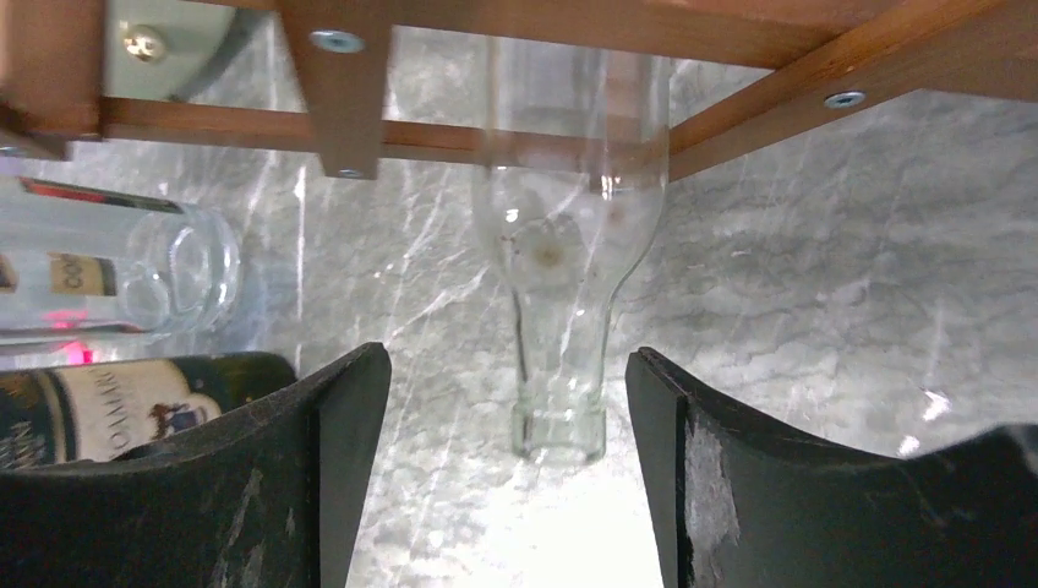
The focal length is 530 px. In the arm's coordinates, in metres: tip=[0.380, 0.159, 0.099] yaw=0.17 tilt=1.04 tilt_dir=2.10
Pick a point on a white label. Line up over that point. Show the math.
White label: pixel (135, 404)
Where the gripper would land: (624, 348)
Error right in the image ~ -0.212 m
Error up in the image ~ -0.030 m
Image right, in the arm's axes = (cos(yaw), sin(yaw)) = (cos(0.17), sin(0.17)) = (0.986, 0.169)
Image up, in the arm's axes = (-sin(yaw), cos(yaw)) = (-0.169, 0.986)
Move = error right * image right + error up * image up = -0.212 * (0.986, 0.169) + (-0.030) * (-0.169, 0.986) = (-0.204, -0.065) m
New position = tip + move = (0.380, 0.159) + (-0.204, -0.065) = (0.176, 0.094) m
Length of the move = sqrt((-0.204)**2 + (-0.065)**2) = 0.214 m
Lined up before the move (within 0.02 m)? 0.214 >= 0.02, so no
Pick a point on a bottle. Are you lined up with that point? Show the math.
Bottle: pixel (81, 410)
Where the gripper would land: (624, 348)
Error right in the image ~ -0.211 m
Error up in the image ~ -0.030 m
Image right, in the arm's axes = (cos(yaw), sin(yaw)) = (cos(0.17), sin(0.17)) = (0.986, 0.169)
Image up, in the arm's axes = (-sin(yaw), cos(yaw)) = (-0.169, 0.986)
Move = error right * image right + error up * image up = -0.211 * (0.986, 0.169) + (-0.030) * (-0.169, 0.986) = (-0.203, -0.065) m
New position = tip + move = (0.380, 0.159) + (-0.203, -0.065) = (0.177, 0.094) m
Length of the move = sqrt((-0.203)**2 + (-0.065)**2) = 0.213 m
Lined up (within 0.02 m)? 0.213 >= 0.02, so no
